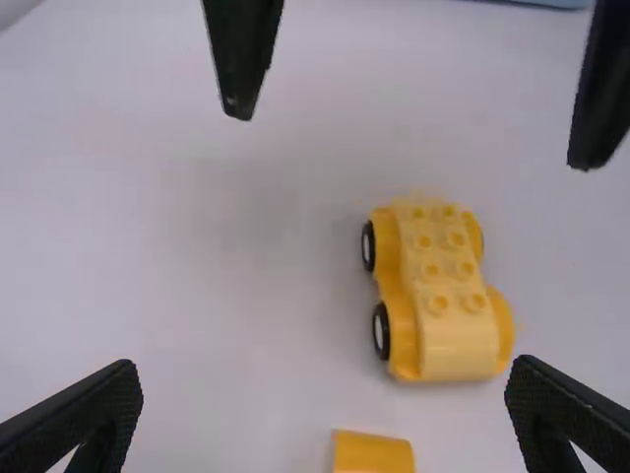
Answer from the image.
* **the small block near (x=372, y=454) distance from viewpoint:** 149 mm
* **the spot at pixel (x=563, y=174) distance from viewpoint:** 265 mm
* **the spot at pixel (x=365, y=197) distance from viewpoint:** 249 mm
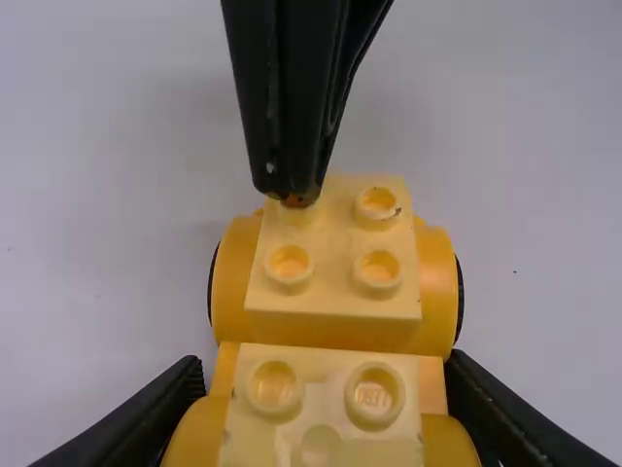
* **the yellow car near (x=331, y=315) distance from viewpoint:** 69 mm
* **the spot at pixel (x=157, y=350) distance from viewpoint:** 107 mm
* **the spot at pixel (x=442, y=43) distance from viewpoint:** 204 mm
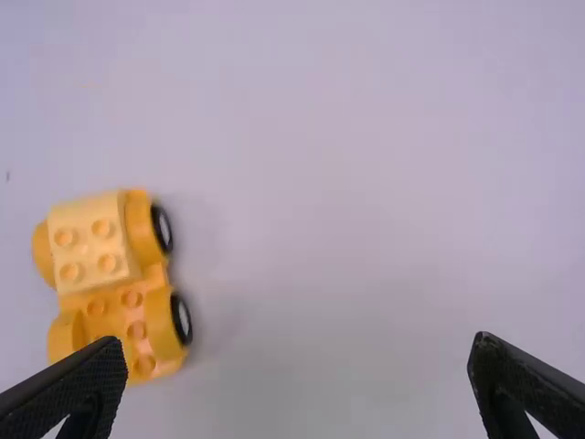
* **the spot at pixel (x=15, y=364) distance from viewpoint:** 182 mm
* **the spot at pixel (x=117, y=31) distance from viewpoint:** 225 mm
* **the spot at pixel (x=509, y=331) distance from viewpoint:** 208 mm
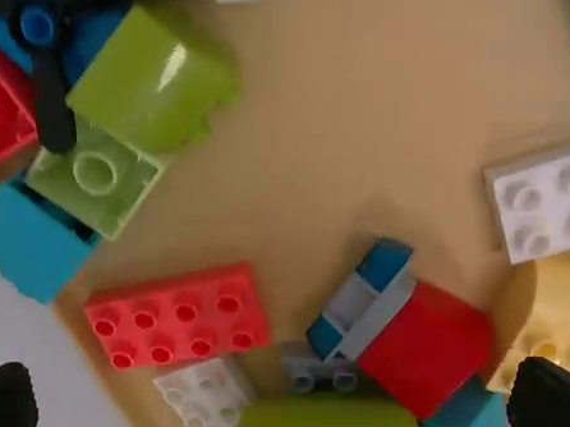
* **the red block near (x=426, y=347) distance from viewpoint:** 165 mm
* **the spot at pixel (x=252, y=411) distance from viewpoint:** 179 mm
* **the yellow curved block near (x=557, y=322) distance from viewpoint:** 166 mm
